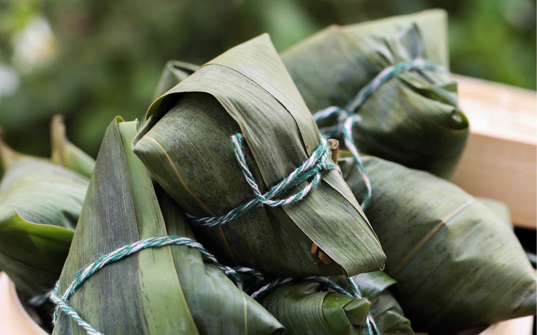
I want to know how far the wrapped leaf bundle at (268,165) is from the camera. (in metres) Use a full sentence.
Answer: The range from the camera to the wrapped leaf bundle at (268,165) is 0.196 m.
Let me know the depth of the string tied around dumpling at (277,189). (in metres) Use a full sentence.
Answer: Measured from the camera, the string tied around dumpling at (277,189) is 0.195 m away.
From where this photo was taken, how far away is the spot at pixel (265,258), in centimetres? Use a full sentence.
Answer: The depth of the spot at pixel (265,258) is 20.8 cm.
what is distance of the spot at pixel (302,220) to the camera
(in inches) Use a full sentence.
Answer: The distance between the lens and the spot at pixel (302,220) is 7.7 in.
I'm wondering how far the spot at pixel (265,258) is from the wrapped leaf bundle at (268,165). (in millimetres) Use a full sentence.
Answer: As the crow flies, the wrapped leaf bundle at (268,165) to the spot at pixel (265,258) is 38 mm.
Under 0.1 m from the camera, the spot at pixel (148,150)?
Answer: no
